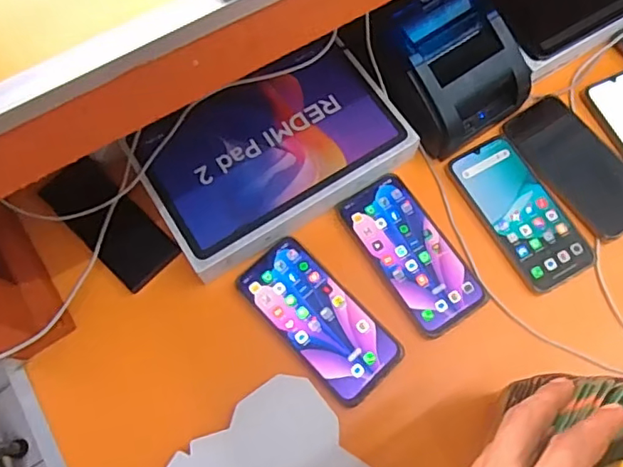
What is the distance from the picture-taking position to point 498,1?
653 mm

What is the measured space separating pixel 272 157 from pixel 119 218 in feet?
0.565

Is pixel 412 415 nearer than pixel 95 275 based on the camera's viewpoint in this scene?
Yes

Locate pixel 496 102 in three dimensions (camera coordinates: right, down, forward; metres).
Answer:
(0.201, -0.141, 0.573)

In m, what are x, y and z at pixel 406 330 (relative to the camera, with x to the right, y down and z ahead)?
(0.094, 0.096, 0.528)

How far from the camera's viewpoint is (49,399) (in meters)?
0.517

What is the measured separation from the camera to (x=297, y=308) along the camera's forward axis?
53.5cm

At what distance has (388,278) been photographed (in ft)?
1.789

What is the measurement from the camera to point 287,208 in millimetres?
540

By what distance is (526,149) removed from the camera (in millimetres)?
591

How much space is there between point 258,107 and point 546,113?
32.6 centimetres

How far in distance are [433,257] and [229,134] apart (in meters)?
0.251

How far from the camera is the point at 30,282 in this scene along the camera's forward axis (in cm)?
53.4

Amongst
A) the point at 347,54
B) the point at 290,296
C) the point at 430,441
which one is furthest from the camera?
the point at 347,54

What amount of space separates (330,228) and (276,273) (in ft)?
0.246

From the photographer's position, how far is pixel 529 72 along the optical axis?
1.878 ft

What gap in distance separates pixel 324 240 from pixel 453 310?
150mm

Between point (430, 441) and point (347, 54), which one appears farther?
point (347, 54)

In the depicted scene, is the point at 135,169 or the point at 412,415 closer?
the point at 412,415

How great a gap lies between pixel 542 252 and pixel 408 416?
0.218 m

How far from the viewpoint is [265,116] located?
57.3cm

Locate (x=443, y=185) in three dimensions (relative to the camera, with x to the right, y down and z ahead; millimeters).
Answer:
(147, -53, 588)

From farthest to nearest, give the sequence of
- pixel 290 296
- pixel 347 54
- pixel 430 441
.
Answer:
1. pixel 347 54
2. pixel 290 296
3. pixel 430 441
